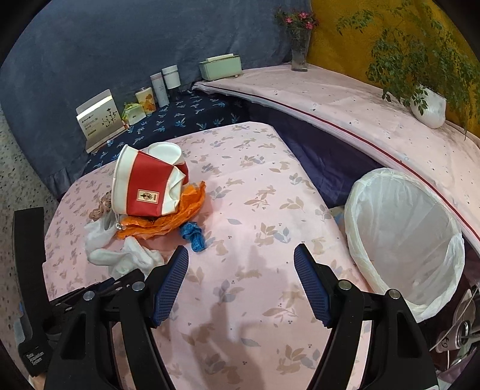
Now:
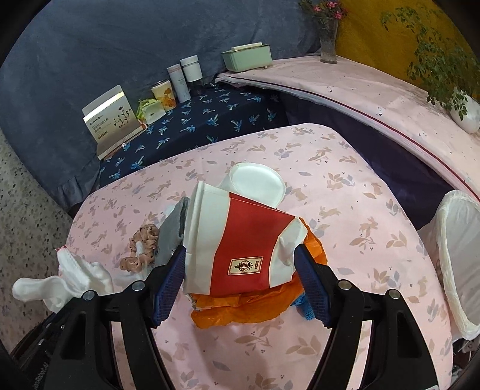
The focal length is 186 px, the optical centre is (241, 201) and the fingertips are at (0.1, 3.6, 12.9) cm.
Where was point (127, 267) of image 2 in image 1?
[93, 215]
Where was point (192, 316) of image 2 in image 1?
[119, 233]
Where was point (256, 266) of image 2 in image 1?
[155, 198]
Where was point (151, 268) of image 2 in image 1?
[107, 214]
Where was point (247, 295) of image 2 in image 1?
[152, 221]
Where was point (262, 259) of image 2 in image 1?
[158, 194]
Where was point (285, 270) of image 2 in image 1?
[171, 203]
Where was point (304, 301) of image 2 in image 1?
[192, 234]
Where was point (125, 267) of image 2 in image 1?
[92, 216]
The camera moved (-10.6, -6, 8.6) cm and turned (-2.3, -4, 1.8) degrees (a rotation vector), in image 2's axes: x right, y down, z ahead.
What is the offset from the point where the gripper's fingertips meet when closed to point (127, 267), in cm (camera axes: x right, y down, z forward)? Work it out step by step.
Same point in image 1: (93, 215)
Lens distortion: too large to triangulate
Depth ≈ 18.9 cm
Right of the camera ≈ -14.1 cm
Down from the camera ≈ 8.1 cm
From the fingertips = (right, down, depth) - fingertips = (-14.1, 8.1, 18.9) - (0.1, 3.6, 12.9) = (-14.2, 4.5, 6.0) cm
Between the fingers? no
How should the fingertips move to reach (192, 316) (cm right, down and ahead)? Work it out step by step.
Same point in image 1: (119, 233)
Lens distortion: too large to triangulate
Depth ≈ 13.5 cm
Right of the camera ≈ -4.2 cm
Down from the camera ≈ 9.9 cm
From the fingertips = (right, down, depth) - fingertips = (-4.2, 9.9, 13.5) - (0.1, 3.6, 12.9) = (-4.3, 6.3, 0.6) cm
Between the fingers? no
